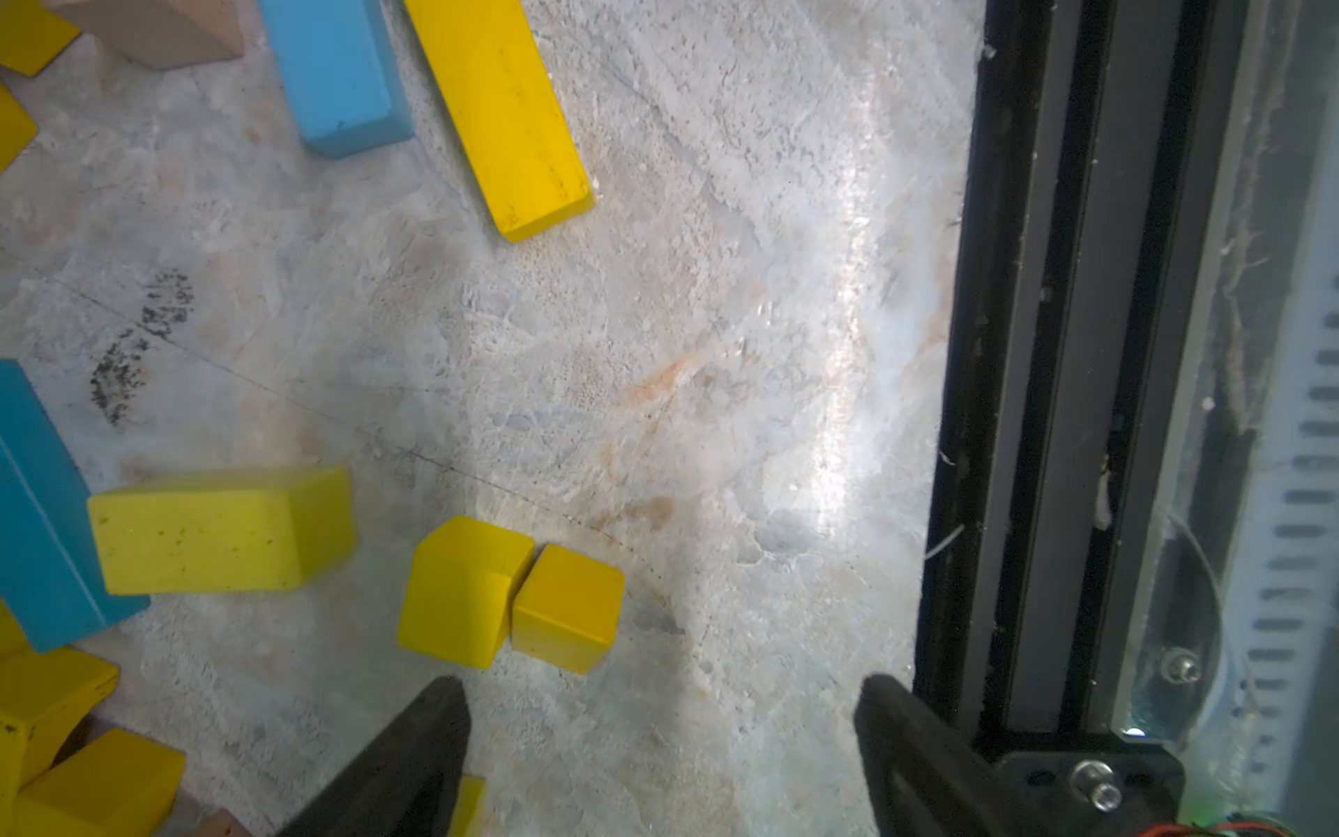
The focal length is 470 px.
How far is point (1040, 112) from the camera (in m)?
0.14
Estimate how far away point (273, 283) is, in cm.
15.5
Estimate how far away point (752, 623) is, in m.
0.17
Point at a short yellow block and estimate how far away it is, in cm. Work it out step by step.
Pixel: (569, 600)
Edge pixels: (520, 592), (616, 629)
Size in the image = sqrt((616 - 520)**2 + (629 - 592)**2) = 103 px
True size ~ 3.0 cm
Depth = focal length * true size / size in the image = 470 * 3.0 / 103 = 13.7 cm
